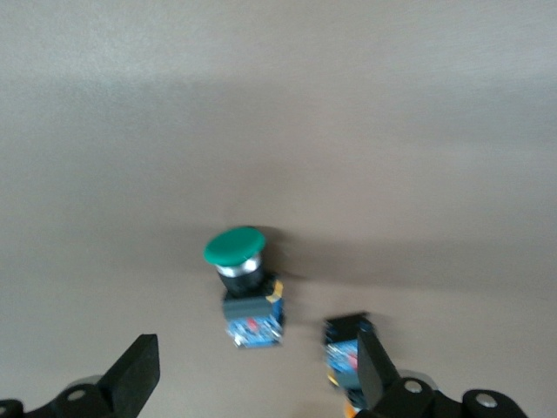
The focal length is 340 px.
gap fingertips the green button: 64 mm.
